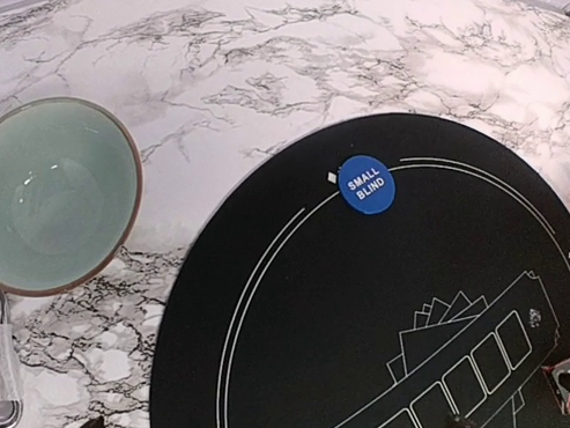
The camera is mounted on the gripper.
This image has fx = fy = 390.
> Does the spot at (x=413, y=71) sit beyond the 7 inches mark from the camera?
yes
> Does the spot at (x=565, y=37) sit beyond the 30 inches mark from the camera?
no
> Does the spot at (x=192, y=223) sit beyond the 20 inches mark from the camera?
no
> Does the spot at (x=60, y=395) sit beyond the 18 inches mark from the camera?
no
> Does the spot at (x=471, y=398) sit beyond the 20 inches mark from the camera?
no
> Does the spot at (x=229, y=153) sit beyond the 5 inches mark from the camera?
yes
